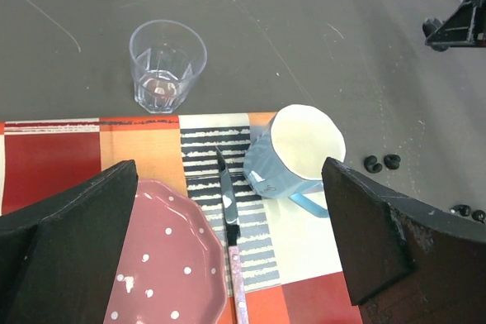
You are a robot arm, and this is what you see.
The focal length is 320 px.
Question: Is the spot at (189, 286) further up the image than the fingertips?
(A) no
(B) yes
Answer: (A) no

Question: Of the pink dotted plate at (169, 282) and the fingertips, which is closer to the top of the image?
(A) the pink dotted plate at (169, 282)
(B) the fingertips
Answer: (B) the fingertips

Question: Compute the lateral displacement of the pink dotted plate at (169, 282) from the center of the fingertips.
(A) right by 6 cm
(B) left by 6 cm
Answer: (B) left by 6 cm

